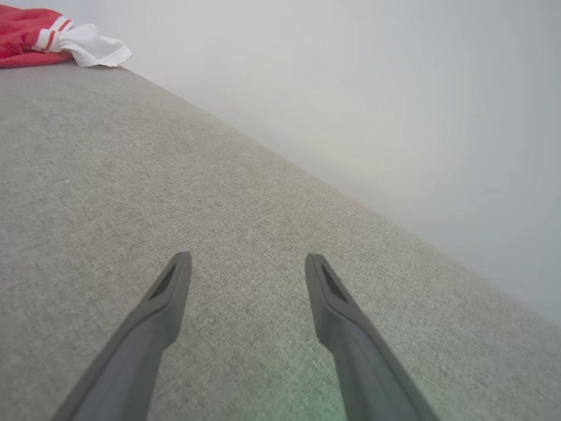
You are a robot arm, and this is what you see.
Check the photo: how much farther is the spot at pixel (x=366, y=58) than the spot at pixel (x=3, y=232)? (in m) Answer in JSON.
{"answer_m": 0.243}
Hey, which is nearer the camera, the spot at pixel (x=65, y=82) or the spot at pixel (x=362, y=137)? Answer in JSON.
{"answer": "spot at pixel (x=65, y=82)"}
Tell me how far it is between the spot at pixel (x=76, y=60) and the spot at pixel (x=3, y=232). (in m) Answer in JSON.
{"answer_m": 0.303}
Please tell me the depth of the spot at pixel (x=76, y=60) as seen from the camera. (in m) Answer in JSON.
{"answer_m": 0.322}
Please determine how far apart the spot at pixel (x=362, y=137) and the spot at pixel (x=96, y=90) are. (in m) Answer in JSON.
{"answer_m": 0.322}
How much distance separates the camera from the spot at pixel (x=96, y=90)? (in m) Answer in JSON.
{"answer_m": 0.273}
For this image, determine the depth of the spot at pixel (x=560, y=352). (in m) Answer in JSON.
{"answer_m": 0.188}
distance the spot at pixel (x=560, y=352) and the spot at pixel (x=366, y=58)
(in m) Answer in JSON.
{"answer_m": 0.328}
